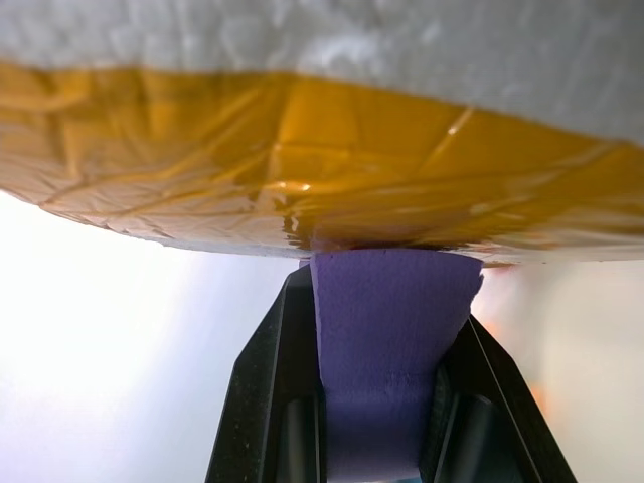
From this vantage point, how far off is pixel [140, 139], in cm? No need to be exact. 5 cm
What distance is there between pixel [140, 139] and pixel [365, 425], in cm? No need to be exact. 6 cm
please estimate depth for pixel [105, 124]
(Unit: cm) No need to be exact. 4 cm
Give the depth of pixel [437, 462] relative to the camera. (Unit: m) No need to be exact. 0.07 m
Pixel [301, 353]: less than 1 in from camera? No
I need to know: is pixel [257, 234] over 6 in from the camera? No
